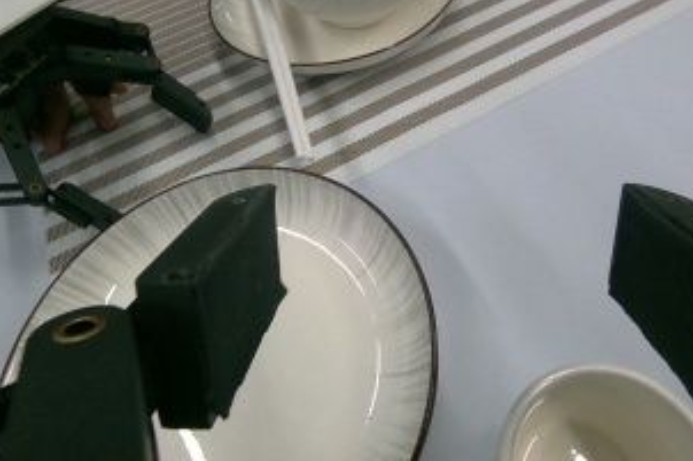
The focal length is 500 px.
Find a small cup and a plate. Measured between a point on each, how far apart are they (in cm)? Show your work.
Small cup: at (593, 411), depth ≈ 17.0 cm
Plate: at (333, 400), depth ≈ 20.9 cm
Gap in the image plane ≈ 9.5 cm
Depth gap = 20.9 − 17.0 = 3.9 cm
Straight-line distance = √(gap in the image plane² + depth gap²) = √(9.5² + 3.9²) = 10.3 cm
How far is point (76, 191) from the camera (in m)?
0.255
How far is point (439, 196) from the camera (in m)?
0.274
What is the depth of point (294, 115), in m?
0.269
